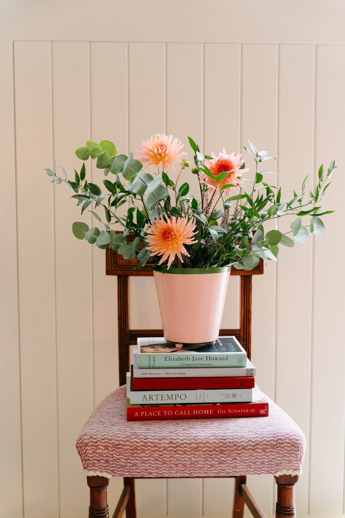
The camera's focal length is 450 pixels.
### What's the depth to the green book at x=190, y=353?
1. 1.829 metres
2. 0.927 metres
2. 0.927 metres

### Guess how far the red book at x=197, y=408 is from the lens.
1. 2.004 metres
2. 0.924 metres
2. 0.924 metres

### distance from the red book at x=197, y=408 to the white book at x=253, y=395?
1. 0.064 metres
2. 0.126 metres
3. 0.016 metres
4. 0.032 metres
2. 0.126 metres

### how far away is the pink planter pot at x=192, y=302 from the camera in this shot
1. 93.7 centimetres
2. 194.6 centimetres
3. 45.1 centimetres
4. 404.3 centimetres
1. 93.7 centimetres

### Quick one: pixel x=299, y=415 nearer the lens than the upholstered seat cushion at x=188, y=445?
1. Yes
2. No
2. No

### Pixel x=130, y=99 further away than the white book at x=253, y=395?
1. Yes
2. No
1. Yes

